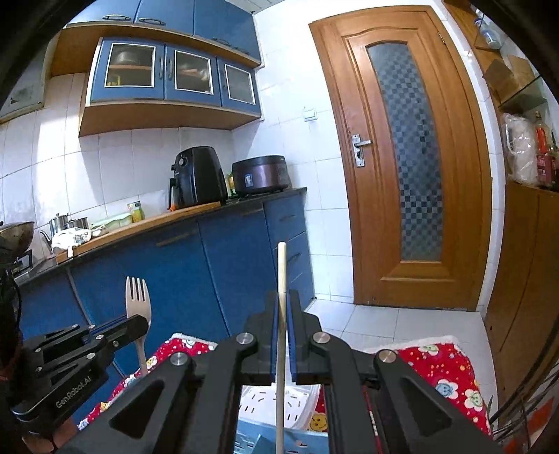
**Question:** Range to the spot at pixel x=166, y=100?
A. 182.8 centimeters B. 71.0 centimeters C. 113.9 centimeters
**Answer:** B. 71.0 centimeters

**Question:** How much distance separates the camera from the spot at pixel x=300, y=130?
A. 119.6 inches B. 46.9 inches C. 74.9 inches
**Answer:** B. 46.9 inches

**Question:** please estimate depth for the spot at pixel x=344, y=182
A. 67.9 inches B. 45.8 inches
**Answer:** B. 45.8 inches

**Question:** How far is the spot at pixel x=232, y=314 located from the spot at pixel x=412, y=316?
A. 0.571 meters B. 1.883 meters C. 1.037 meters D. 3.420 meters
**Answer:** C. 1.037 meters

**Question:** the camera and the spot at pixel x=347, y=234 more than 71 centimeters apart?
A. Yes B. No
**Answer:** A. Yes

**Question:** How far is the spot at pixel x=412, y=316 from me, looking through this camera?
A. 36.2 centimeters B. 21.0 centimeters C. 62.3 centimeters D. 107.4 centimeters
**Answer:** D. 107.4 centimeters

